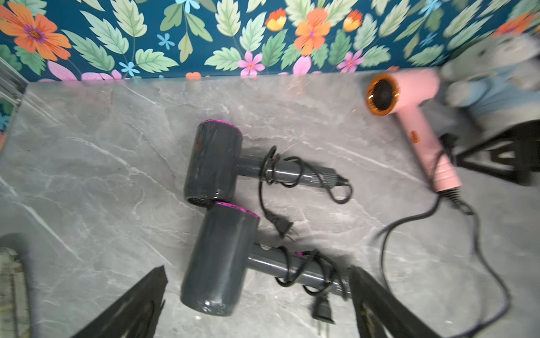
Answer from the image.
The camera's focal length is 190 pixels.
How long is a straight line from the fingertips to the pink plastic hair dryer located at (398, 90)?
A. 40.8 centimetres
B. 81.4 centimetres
A
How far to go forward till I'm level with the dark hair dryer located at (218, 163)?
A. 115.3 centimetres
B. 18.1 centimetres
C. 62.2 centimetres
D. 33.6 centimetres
B
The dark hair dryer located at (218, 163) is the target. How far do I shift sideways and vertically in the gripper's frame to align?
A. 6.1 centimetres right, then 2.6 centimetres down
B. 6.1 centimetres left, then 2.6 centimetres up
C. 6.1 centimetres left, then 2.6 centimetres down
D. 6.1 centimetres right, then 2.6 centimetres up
C
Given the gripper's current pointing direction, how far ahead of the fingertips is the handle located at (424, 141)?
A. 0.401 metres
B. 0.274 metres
B
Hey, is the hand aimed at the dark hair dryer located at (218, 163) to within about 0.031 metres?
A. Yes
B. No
B
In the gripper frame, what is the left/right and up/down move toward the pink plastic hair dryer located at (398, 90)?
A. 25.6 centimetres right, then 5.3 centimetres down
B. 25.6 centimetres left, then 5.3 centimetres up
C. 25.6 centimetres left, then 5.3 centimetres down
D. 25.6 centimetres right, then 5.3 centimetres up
D
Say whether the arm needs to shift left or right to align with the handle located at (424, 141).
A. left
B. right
B
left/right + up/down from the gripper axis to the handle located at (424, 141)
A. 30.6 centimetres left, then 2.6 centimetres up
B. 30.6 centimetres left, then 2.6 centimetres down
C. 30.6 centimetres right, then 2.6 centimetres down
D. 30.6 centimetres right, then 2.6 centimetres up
C
